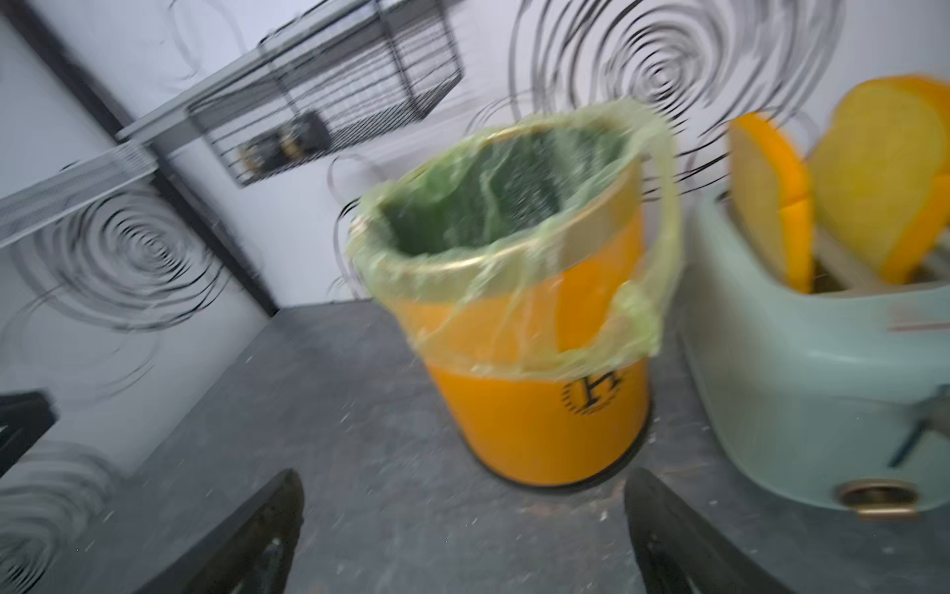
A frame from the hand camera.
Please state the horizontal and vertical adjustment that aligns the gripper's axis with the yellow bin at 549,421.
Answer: 6.5 cm to the right / 11.5 cm down
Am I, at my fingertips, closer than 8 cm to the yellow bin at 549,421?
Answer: no
